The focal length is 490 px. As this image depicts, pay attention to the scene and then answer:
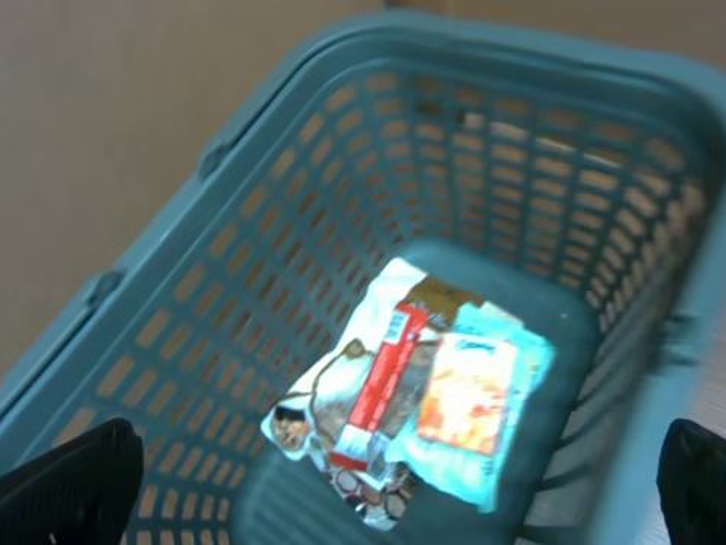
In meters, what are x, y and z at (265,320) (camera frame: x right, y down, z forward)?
(-0.079, 0.039, 0.407)

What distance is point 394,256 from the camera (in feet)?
1.74

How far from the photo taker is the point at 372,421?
0.43 m

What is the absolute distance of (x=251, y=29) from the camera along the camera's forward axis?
460 millimetres

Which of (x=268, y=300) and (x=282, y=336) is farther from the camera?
(x=282, y=336)

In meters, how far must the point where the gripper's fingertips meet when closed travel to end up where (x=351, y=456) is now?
0.35

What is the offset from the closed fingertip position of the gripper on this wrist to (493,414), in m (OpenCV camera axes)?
(0.081, 0.058, 0.220)

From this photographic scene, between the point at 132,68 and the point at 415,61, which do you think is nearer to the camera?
the point at 415,61

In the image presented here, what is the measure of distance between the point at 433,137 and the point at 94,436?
0.35 m

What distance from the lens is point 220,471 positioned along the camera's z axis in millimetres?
416

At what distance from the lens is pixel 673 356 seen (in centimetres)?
18.8

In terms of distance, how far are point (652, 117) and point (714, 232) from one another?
3.80 inches

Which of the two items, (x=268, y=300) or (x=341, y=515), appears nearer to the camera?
(x=268, y=300)

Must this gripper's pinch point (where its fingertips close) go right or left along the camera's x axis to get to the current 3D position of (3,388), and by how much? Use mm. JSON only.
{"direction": "left", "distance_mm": 193}

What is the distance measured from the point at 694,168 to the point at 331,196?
0.26 m

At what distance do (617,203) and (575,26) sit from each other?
26.0 centimetres

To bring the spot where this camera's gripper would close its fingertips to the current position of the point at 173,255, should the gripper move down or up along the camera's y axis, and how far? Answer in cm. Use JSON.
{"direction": "up", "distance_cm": 4.5}

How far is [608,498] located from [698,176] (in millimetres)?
187

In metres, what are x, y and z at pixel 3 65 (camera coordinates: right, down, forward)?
(-0.219, -0.126, 0.312)

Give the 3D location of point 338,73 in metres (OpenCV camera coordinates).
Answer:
(-0.018, -0.144, 0.358)

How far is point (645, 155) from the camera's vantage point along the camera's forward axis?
0.955 feet

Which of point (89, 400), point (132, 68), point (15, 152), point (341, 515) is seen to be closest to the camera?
point (89, 400)

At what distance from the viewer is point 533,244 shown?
0.44 meters

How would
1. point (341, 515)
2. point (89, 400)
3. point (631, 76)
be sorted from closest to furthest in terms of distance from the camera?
1. point (631, 76)
2. point (89, 400)
3. point (341, 515)

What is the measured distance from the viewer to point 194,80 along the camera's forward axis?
16.76 inches

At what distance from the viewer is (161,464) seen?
358 millimetres

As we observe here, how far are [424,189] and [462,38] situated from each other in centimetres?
16.8
